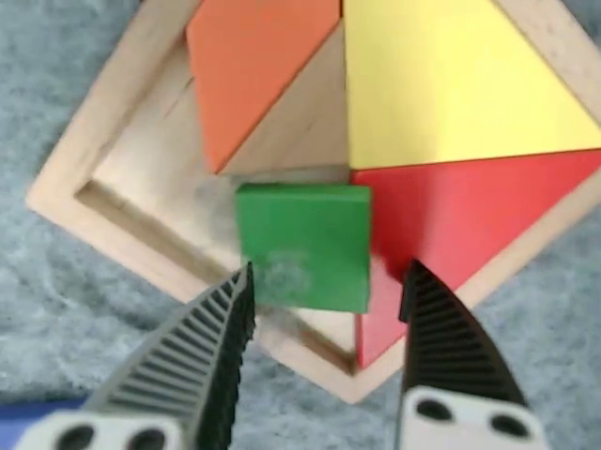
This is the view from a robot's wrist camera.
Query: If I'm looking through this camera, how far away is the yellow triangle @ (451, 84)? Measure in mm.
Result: about 107 millimetres
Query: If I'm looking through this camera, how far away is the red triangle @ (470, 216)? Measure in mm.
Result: about 121 millimetres
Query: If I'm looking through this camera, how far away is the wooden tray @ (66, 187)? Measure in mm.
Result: about 115 millimetres
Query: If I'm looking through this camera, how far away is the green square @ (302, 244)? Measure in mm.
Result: about 117 millimetres
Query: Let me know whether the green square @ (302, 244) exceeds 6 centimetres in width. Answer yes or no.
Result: no
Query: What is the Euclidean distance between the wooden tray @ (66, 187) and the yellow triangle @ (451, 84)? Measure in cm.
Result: about 10.4 centimetres
